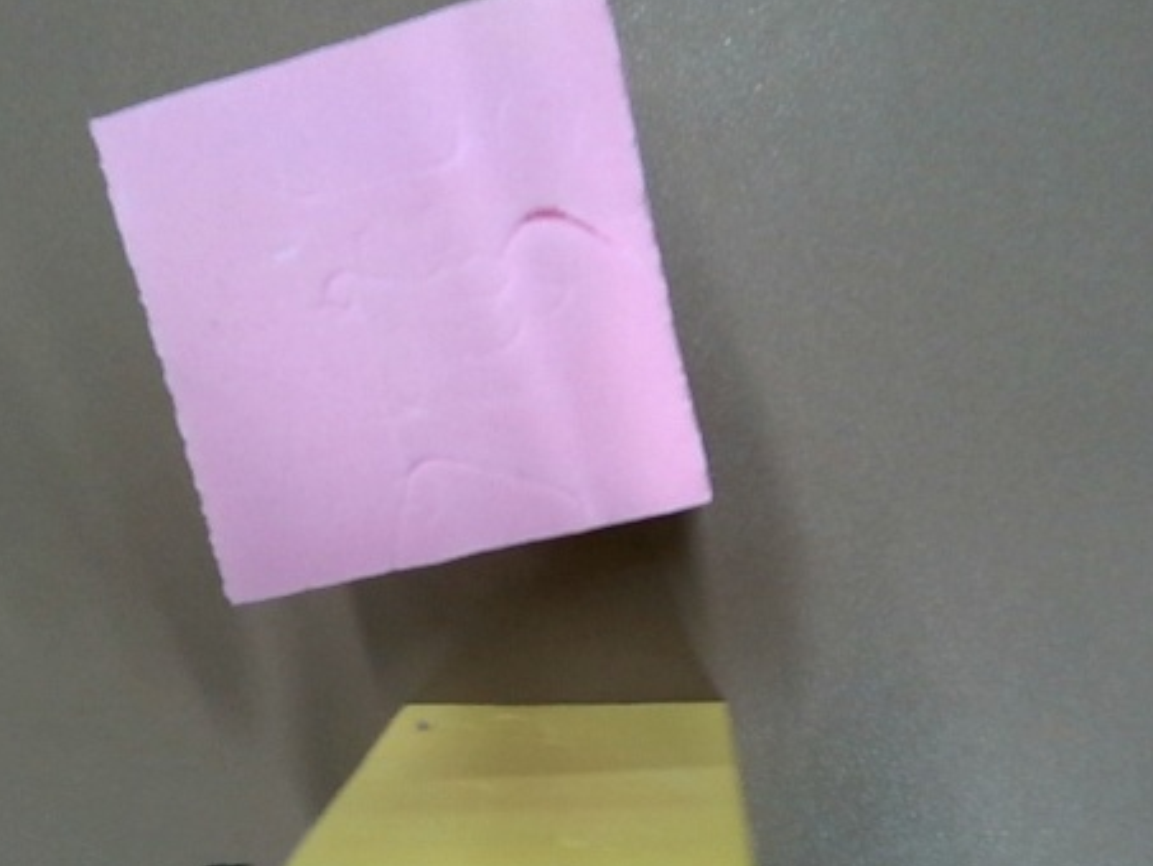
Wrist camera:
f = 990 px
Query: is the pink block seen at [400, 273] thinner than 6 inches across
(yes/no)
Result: yes
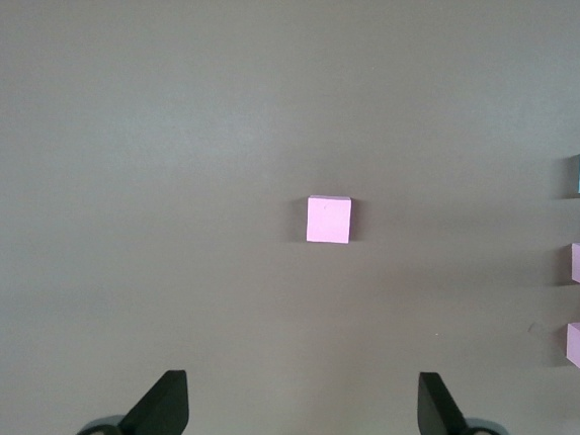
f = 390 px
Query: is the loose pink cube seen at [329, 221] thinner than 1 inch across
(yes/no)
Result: no
